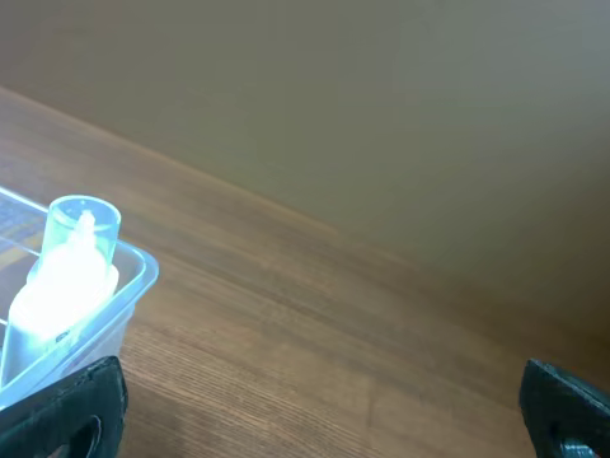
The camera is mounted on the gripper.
**Question:** Does the surface at column 369, row 279 sit beyond the 100 centimeters mark from the camera?
A. No
B. Yes
**Answer:** A

**Question:** What distance is the bottle at column 59, row 286 from the camera at?
A. 20 centimeters
B. 38 centimeters
**Answer:** A

**Question:** From the surface at column 544, row 372, how far is the bottle at column 59, row 286?
A. 6 centimeters
B. 11 centimeters
C. 20 centimeters
**Answer:** C

**Question:** What's the extra depth of the surface at column 583, row 312 beyond the surface at column 366, row 433?
A. 28 centimeters
B. 19 centimeters
**Answer:** A

**Question:** Between the surface at column 544, row 372 and the surface at column 140, row 379, how much farther out is the latter?
A. 21 centimeters
B. 36 centimeters
**Answer:** A

